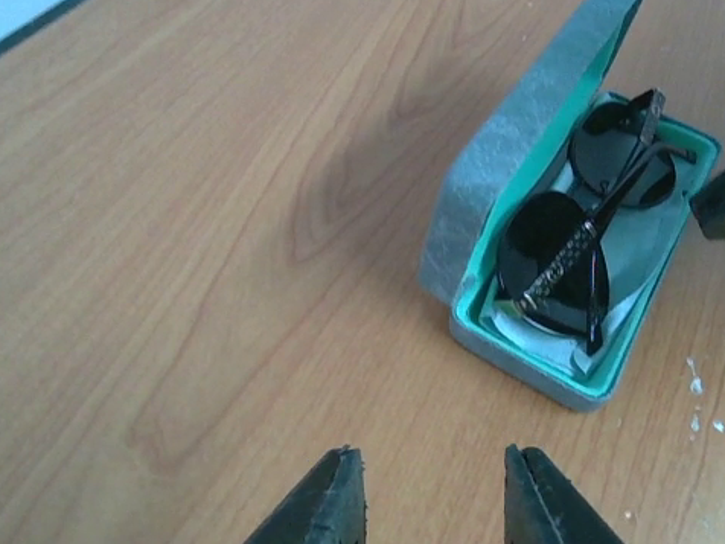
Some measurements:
Input: Along the tool's pointing axis, how far past the tip is the case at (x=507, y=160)? In m, please.
Output: 0.099 metres
Input: I need the offset from my fingertips to the lid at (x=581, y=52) along my own left/right, up/down and forward/back axes. In m, please.
Output: Right by 0.051 metres / up by 0.053 metres / forward by 0.149 metres
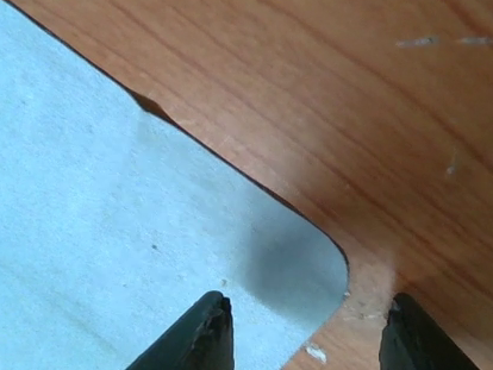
Input: Along the tool's pointing axis, how far past the tip is the pale blue cloth at (x=79, y=219)? In m, please.
Output: 0.021 metres
